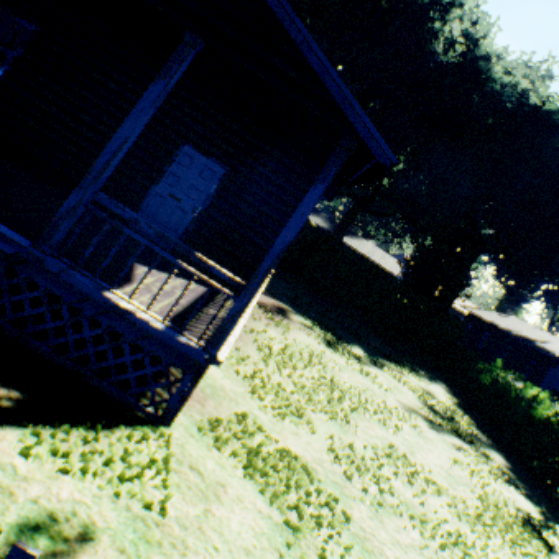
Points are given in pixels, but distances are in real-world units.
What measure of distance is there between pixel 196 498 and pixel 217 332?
6.16ft

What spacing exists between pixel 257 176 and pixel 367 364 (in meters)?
10.2

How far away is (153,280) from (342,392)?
6.57 metres

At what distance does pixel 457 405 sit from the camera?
23.0 metres

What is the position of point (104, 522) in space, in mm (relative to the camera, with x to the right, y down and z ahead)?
(-1470, 2071, 5508)

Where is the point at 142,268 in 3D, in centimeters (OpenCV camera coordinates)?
(-227, -29, 976)

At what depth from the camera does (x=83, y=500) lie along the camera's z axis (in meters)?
5.61

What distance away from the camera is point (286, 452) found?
8941mm

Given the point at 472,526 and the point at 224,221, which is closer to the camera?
the point at 472,526

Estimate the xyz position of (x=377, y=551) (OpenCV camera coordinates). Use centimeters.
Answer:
(140, 358, 772)

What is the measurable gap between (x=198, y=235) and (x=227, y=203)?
968mm

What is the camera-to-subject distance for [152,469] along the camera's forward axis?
6598 mm

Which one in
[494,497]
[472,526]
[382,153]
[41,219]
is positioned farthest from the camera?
[494,497]

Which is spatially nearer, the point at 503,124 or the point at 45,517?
the point at 45,517

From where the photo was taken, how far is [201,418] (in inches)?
331

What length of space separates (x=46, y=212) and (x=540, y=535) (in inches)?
497

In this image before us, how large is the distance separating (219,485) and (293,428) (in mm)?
3163

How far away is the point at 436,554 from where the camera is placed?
8.64 meters

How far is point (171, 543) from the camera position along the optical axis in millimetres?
5726

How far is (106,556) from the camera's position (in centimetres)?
516

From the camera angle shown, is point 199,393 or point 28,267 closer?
point 28,267

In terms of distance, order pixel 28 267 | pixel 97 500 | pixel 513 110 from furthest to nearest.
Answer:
pixel 513 110 > pixel 28 267 > pixel 97 500

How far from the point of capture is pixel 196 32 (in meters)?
6.90
